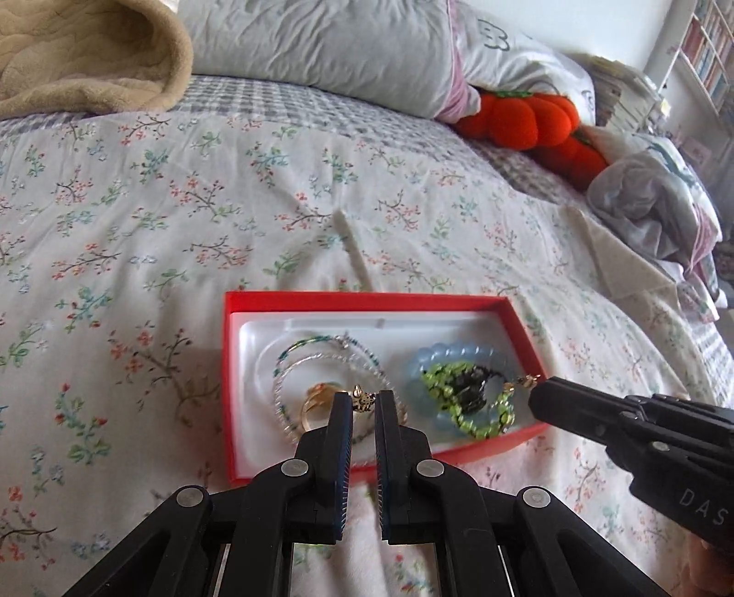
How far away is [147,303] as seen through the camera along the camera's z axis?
0.631 ft

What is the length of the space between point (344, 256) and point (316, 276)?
44mm

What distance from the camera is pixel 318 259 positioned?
27.5 centimetres

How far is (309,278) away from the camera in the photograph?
0.26 meters

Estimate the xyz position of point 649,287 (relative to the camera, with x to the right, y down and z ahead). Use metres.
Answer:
(0.467, -0.036, 0.415)

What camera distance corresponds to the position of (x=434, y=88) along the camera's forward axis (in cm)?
55.5

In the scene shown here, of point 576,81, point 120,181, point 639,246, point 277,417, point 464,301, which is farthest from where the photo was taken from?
point 576,81

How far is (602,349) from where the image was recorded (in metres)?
0.32

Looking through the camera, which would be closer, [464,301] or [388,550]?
[388,550]

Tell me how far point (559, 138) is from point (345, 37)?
54.5 cm

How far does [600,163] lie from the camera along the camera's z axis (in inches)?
25.19

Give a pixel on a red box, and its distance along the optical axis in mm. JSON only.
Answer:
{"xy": [368, 299], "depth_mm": 186}

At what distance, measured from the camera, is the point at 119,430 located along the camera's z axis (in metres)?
0.14

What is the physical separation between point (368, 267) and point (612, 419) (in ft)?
0.72

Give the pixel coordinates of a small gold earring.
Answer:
[362,397]

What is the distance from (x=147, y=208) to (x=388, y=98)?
1.723 ft

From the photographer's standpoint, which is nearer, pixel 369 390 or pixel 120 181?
pixel 369 390

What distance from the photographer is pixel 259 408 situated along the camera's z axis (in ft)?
0.48

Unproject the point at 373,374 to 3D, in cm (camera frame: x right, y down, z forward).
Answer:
(0.2, 3.4, 17.5)
